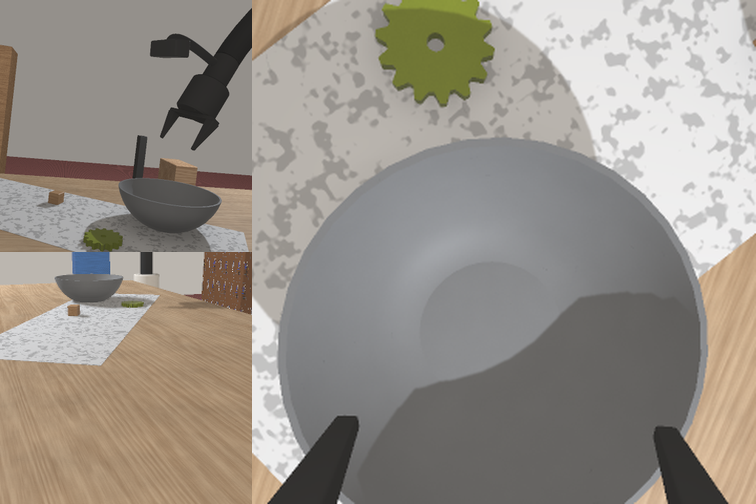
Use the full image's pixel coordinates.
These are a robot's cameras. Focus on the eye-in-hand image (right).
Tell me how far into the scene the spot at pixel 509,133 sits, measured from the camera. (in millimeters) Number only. 256
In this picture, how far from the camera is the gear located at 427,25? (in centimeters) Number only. 24.2
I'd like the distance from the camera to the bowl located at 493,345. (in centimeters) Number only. 25.6
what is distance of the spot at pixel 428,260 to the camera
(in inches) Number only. 9.8
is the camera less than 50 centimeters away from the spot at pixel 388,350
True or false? True
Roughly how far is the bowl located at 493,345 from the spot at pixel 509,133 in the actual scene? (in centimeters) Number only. 10.0
